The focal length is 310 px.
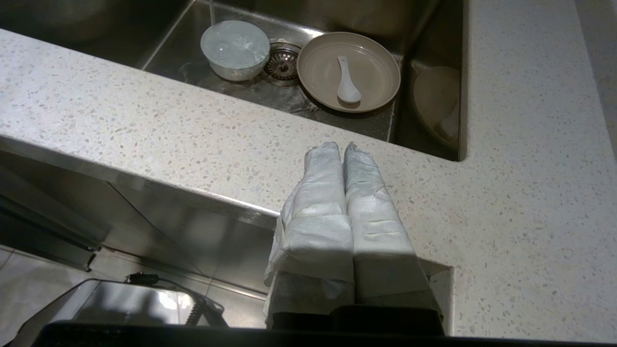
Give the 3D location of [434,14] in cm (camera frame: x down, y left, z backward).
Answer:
(-28.3, -22.0, -54.3)

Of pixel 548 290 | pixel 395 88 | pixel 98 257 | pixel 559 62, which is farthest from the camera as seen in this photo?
pixel 98 257

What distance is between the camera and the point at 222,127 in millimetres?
281

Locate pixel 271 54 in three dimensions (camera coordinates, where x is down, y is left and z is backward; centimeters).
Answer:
(-24.4, 7.7, -62.9)

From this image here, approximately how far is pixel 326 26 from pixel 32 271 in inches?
47.34

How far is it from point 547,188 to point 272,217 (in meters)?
0.267

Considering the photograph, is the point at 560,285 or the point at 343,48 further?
the point at 343,48

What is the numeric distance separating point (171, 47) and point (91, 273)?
0.845 metres

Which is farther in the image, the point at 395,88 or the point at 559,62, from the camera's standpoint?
the point at 395,88

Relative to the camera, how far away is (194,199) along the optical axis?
0.266m

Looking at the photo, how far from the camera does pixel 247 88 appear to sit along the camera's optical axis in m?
0.593

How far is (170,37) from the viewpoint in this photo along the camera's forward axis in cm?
62.7

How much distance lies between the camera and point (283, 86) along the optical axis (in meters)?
0.601

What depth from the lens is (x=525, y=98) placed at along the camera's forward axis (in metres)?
0.356

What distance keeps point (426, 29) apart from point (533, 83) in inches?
10.27

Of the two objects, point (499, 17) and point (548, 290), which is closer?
point (548, 290)

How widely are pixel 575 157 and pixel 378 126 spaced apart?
0.301 metres

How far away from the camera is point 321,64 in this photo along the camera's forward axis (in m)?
0.617

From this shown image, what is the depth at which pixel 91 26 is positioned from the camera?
19.18 inches

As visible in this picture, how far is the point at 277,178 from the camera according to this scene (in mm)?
266

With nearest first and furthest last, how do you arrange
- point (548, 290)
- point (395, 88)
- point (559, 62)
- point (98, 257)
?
point (548, 290)
point (559, 62)
point (395, 88)
point (98, 257)

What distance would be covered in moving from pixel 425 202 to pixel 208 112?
0.214m

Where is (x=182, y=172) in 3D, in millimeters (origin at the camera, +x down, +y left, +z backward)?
(-2, 106, -259)
